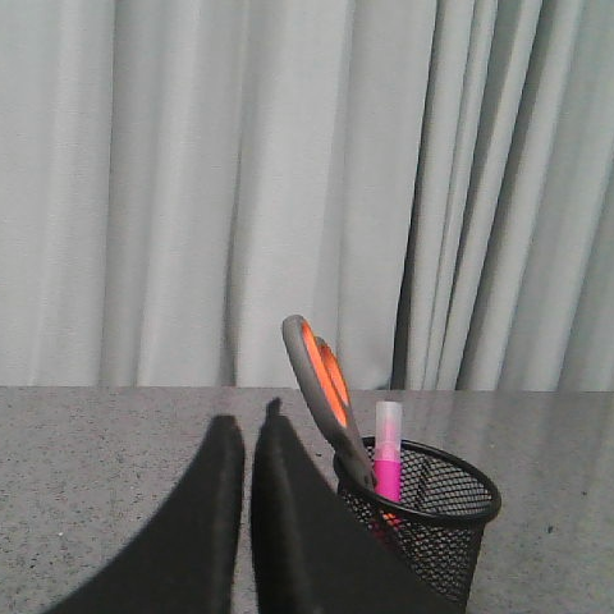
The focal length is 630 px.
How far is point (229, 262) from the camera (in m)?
0.702
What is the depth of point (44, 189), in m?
0.579
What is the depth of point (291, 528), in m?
0.077
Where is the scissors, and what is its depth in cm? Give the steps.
Pixel: (316, 365)
Endpoints: (295, 315), (363, 485)
Size in pixels = √((363 - 295)² + (485 - 315)²) = 183 px
Actual size ≈ 9.5 cm
Distance from the camera = focal length · actual size / size in pixels = 630 · 9.5 / 183 = 32.7 cm
